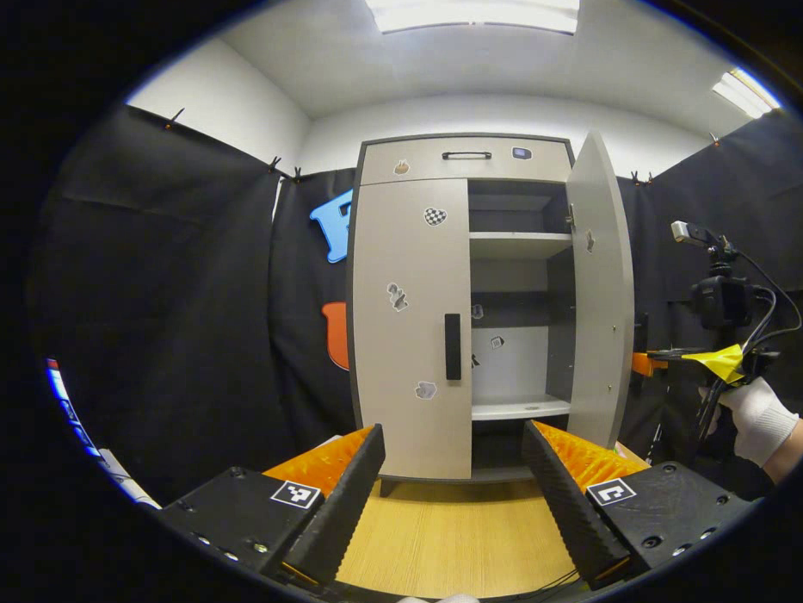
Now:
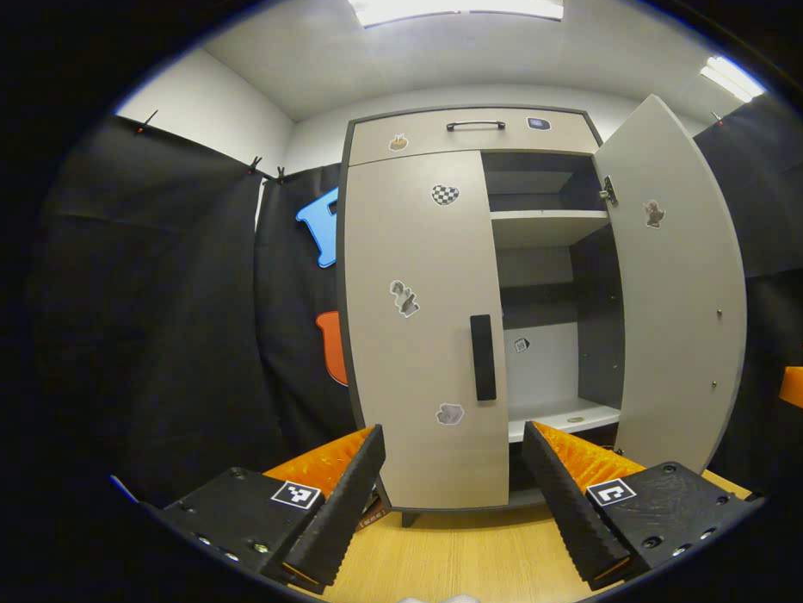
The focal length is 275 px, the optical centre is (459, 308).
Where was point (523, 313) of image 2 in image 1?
[501, 316]
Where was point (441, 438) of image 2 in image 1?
[418, 410]
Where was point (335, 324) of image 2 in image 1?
[340, 314]
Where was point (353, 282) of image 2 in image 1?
[358, 283]
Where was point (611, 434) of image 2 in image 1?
[563, 423]
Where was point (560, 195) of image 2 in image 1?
[542, 214]
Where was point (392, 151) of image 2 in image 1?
[396, 175]
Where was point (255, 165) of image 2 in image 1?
[274, 165]
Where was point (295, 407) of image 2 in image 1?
[296, 386]
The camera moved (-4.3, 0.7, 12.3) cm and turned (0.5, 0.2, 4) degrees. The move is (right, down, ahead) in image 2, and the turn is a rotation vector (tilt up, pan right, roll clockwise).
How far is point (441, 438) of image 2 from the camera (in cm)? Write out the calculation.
Same point in image 1: (418, 410)
Lens distortion: too large to triangulate
Estimated depth ≈ 42.6 cm
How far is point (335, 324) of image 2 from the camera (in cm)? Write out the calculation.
Same point in image 1: (340, 314)
Lens distortion: too large to triangulate
Estimated depth ≈ 88.2 cm
